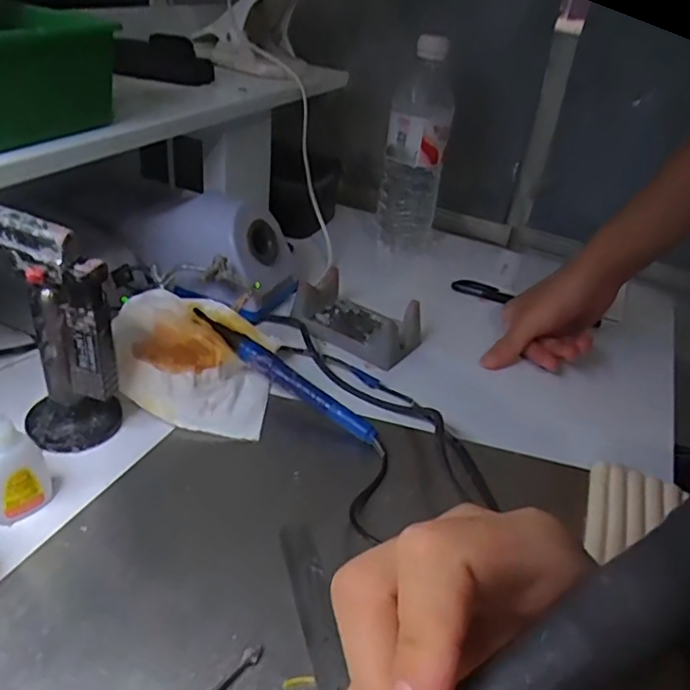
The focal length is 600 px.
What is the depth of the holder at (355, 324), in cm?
53.5
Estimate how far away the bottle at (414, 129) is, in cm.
68.4
